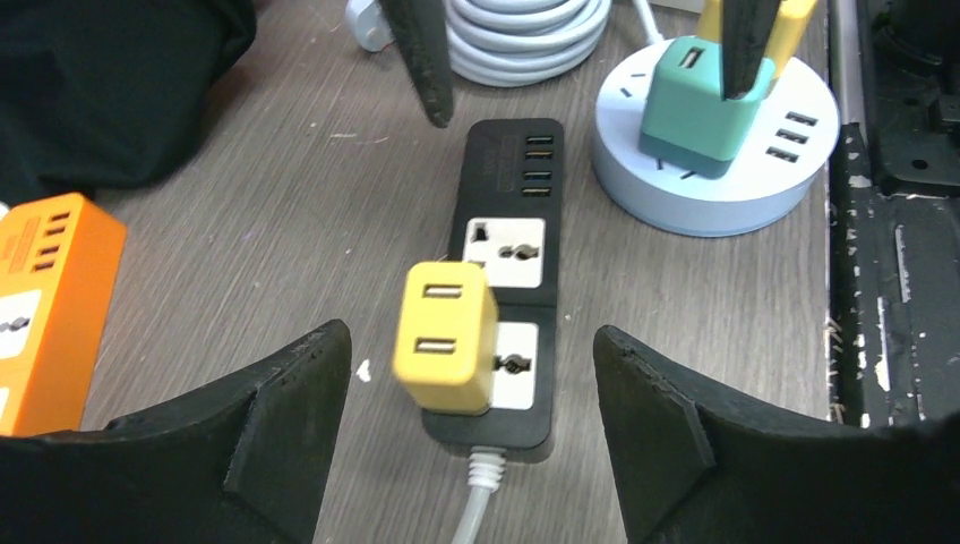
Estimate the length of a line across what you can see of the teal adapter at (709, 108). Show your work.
Physical size ≈ 4.0 cm
Opposite edges: (650, 87), (751, 123)
Size in pixels = sqrt((751 - 650)^2 + (123 - 87)^2) = 107 px
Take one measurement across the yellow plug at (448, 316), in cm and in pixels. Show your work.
Physical size ≈ 5.0 cm
Opposite edges: (438, 412), (454, 262)
Size in pixels = sqrt((454 - 438)^2 + (412 - 262)^2) = 151 px
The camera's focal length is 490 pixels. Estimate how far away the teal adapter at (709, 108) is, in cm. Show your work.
Distance from the camera = focal length * physical size / size in pixels = 490 * 4.0 / 107 = 18.3 cm
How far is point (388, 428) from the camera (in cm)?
21.2
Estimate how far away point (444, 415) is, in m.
0.18
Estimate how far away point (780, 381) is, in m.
0.20
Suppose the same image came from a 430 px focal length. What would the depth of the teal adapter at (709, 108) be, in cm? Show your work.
Distance from the camera = focal length * physical size / size in pixels = 430 * 4.0 / 107 = 16.1 cm
